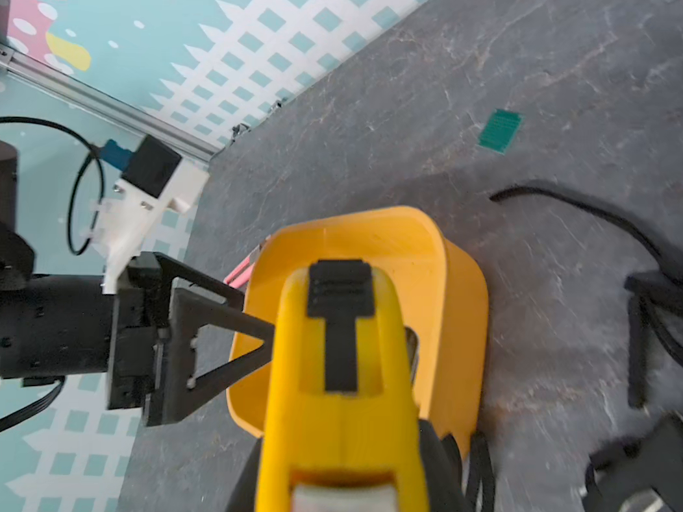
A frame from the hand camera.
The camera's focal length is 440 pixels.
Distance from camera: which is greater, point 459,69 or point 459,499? Point 459,69, by depth.
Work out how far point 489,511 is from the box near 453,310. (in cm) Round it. Roughly 11 centimeters in a straight line.
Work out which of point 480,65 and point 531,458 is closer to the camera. Point 531,458, I think.
